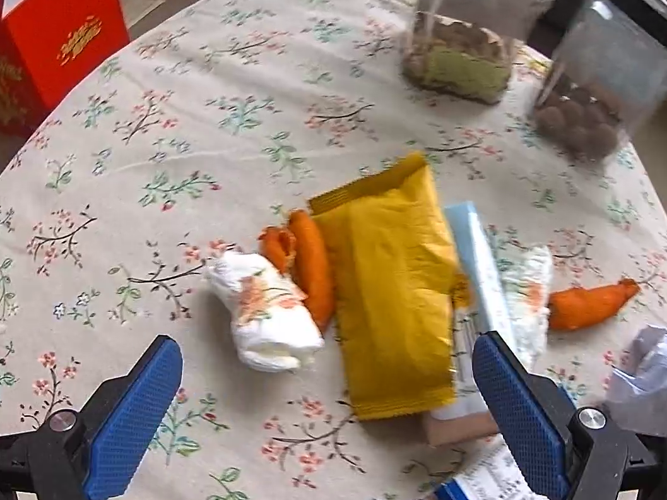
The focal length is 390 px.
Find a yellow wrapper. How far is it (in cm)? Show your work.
Position in the image: (387, 283)
Opposite edges: (334, 301), (463, 274)
Size in the image = sqrt((463 - 334)^2 + (301 - 274)^2) = 132 px
Actual size ≈ 6.8 cm
Depth = focal length * actual size / size in the image = 390 * 6.8 / 132 = 20.1 cm
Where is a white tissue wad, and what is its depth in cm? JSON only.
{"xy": [265, 315], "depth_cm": 16.8}
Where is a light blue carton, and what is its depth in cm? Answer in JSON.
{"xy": [479, 271], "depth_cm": 17.6}
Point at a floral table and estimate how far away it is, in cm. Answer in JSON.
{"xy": [222, 81], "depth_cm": 28.9}
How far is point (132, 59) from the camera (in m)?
0.30
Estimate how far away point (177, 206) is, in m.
0.23
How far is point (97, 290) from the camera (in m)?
0.20
